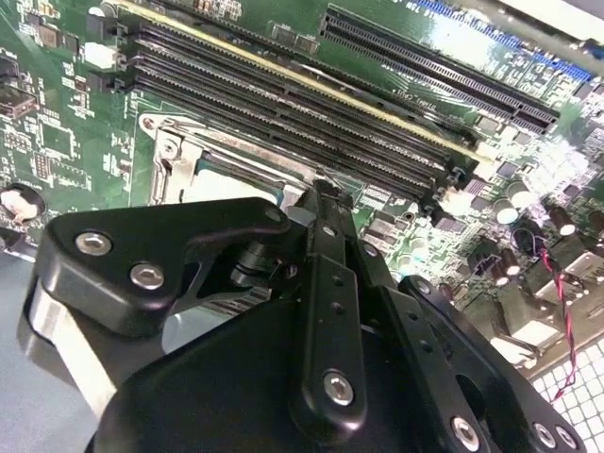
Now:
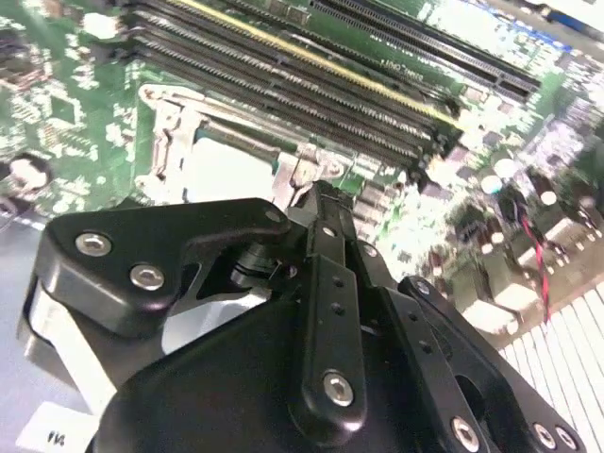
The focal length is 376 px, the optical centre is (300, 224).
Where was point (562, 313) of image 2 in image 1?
[588, 354]
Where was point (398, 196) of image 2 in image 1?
[409, 228]
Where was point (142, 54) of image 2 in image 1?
[141, 83]
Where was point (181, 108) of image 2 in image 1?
[182, 138]
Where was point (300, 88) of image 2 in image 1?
[308, 118]
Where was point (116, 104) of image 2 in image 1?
[113, 133]
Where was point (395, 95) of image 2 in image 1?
[408, 126]
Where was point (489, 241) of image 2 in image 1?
[503, 272]
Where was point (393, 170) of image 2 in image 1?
[403, 201]
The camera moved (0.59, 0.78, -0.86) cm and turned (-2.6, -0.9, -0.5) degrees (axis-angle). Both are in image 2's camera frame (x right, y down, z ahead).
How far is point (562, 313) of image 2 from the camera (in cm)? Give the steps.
Match in image 1: (588, 354)
Lens distortion: small
Without the rotation = (588, 354) rotated by (2.6, 0.9, 0.5) degrees = (592, 339)
Parallax in x = 592 − 562 = 30 px
Pixels from centre = 592 − 300 = 292 px
Depth = (focal length × move right − pixels from centre × move ahead) ÷ parallax = (376 × 0.59 − 292 × (-0.86)) ÷ 30 = (221.84 − (-251.12)) ÷ 30 = 472.96 ÷ 30 = 15.8 cm
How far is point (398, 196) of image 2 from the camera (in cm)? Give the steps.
Match in image 1: (409, 228)
Lens distortion: small
Without the rotation = (409, 228) rotated by (2.6, 0.9, 0.5) degrees = (416, 212)
Parallax in x = 416 − 398 = 18 px
Pixels from centre = 416 − 300 = 116 px
Depth = (focal length × move right − pixels from centre × move ahead) ÷ parallax = (376 × 0.59 − 116 × (-0.86)) ÷ 18 = (221.84 − (-99.76)) ÷ 18 = 321.6 ÷ 18 = 17.9 cm
